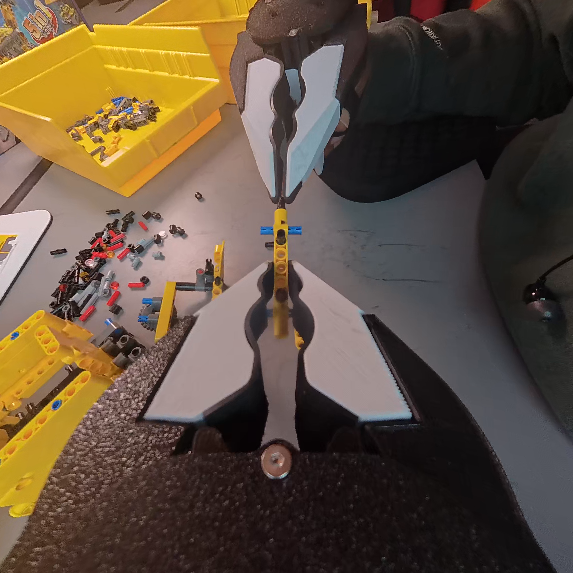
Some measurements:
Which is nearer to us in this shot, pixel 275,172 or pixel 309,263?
Pixel 275,172
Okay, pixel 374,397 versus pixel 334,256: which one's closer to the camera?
Pixel 374,397
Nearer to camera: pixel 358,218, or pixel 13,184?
Pixel 358,218
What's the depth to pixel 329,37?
17 cm
